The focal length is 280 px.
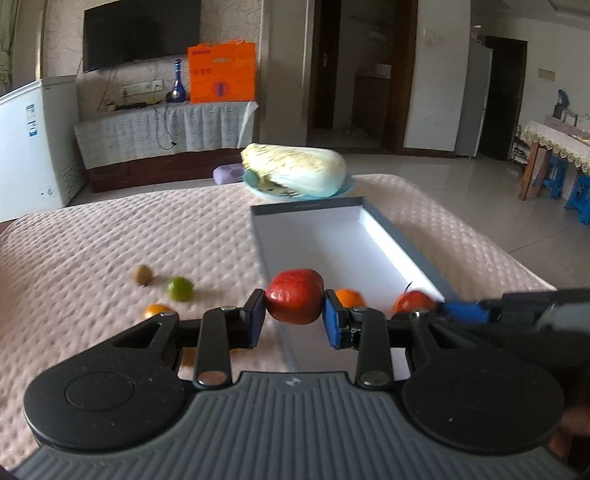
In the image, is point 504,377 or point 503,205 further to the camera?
point 503,205

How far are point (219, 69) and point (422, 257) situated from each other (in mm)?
1595

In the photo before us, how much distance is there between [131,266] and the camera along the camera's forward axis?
31.4 centimetres

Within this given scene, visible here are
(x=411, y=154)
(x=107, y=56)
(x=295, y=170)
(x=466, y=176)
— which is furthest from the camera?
(x=411, y=154)

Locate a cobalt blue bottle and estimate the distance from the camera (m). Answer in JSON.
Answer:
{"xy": [178, 81], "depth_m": 1.579}

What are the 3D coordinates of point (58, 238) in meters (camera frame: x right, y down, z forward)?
(-0.406, 0.011, 0.345)

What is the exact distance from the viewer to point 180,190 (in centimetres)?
51.1

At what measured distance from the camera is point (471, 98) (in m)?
2.411

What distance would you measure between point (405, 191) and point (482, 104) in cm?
318.1

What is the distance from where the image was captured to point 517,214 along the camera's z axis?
1.708 metres

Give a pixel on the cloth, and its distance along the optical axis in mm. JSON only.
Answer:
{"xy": [111, 240], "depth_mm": 356}

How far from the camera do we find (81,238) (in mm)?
352

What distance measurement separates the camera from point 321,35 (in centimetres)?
273.3

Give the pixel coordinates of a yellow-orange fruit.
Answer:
[157,310]

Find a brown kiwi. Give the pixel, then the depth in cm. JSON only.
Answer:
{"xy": [143, 275], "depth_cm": 28.3}

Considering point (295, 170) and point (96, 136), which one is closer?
point (295, 170)

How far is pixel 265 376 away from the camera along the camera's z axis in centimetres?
5.9

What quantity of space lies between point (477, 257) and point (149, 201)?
570 mm

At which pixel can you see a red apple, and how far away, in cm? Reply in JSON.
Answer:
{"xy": [294, 301], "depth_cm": 13.8}

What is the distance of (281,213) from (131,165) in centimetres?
159.0

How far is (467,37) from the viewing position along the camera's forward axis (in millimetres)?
1946

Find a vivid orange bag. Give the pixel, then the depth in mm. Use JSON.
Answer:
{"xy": [222, 72], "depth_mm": 1406}

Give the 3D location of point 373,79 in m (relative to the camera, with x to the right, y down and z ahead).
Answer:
(0.931, -1.783, 2.799)
